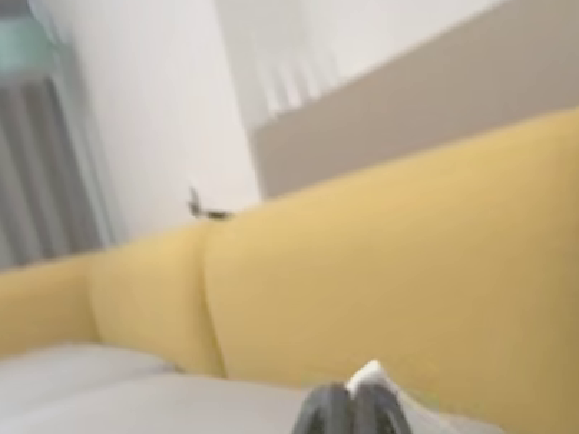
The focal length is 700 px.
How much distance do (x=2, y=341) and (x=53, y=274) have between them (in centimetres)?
31.5

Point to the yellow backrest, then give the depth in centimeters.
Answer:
(477, 261), 83.6 centimeters

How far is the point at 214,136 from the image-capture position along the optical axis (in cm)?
220.1

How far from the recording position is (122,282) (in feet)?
7.42

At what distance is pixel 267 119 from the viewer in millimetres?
2038

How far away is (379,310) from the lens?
1.04 metres

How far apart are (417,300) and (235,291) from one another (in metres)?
0.64

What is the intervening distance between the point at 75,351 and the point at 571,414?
189.0 centimetres

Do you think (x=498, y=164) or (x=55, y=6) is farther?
(x=55, y=6)

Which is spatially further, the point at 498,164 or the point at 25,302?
the point at 25,302

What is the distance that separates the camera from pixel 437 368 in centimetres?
93.2

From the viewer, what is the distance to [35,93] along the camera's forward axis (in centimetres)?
366.9

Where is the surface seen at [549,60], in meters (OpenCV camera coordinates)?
(0.394, -0.235, 1.088)

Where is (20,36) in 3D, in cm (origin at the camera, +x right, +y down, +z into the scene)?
(-110.4, -72.9, 315.5)

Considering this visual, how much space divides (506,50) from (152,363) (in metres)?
1.19

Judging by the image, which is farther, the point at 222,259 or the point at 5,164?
the point at 5,164

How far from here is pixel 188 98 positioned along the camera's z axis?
2.32 m

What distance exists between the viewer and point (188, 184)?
2.48m
